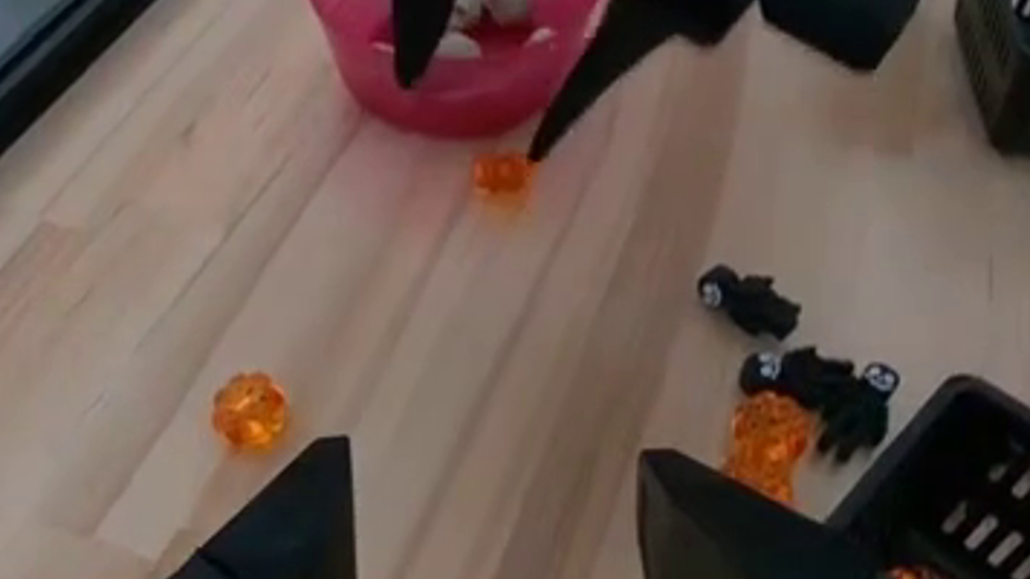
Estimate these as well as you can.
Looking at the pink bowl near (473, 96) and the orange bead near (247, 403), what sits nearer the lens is the orange bead.
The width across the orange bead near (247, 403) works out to 0.02 m.
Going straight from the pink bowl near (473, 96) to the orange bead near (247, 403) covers 0.15 m.
